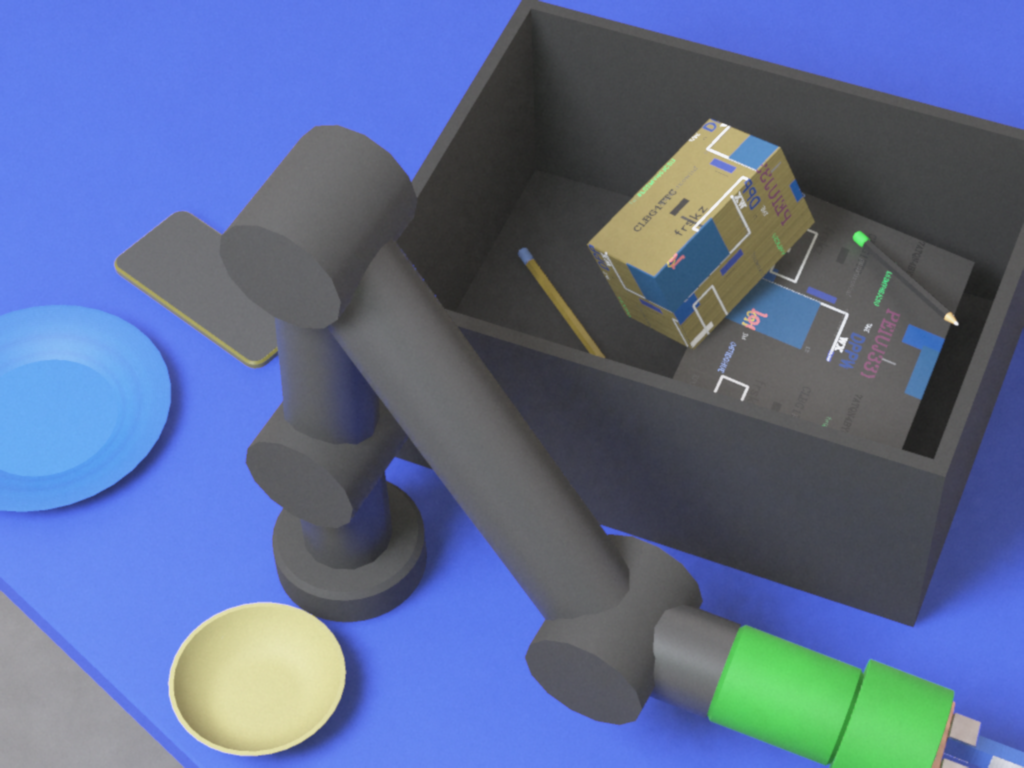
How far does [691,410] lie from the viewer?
140.9 centimetres

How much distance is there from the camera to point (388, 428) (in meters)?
1.406

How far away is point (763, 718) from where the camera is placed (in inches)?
52.07

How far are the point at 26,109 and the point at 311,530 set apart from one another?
53.6 cm

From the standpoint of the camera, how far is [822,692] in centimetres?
131.7

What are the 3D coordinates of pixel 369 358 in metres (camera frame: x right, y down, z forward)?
(-0.080, -0.014, 1.266)

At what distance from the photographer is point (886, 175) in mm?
1605

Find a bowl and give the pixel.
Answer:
[256,679]

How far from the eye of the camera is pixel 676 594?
4.424 feet

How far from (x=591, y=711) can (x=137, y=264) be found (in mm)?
550

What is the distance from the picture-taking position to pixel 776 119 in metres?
1.607

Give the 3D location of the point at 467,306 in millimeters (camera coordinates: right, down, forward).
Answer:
(-33, -57, 1669)

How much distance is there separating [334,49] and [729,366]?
0.511 meters

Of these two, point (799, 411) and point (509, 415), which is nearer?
point (509, 415)

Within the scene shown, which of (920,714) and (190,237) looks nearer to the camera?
(920,714)

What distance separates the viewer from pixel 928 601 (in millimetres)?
1503

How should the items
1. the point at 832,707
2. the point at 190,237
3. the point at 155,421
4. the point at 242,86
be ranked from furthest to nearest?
the point at 242,86
the point at 190,237
the point at 155,421
the point at 832,707

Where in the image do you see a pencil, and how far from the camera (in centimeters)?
(904, 277), 155.8 centimeters

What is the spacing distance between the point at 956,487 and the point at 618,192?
0.394 m
